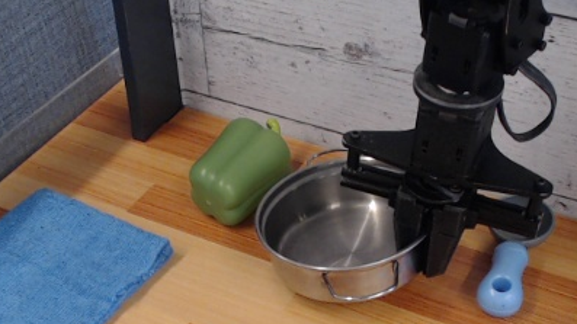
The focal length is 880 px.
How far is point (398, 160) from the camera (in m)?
0.43
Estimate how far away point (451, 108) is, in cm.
38.3
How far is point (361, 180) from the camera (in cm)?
45.0
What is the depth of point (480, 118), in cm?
39.3
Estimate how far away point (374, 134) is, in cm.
44.0
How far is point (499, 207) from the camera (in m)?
0.43
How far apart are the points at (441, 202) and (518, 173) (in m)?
0.04
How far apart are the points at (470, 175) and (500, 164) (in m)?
0.02
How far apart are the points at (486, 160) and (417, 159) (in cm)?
3.6
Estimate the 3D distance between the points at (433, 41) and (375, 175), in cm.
8.6
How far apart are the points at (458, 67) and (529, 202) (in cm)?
8.0
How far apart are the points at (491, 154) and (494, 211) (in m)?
0.03
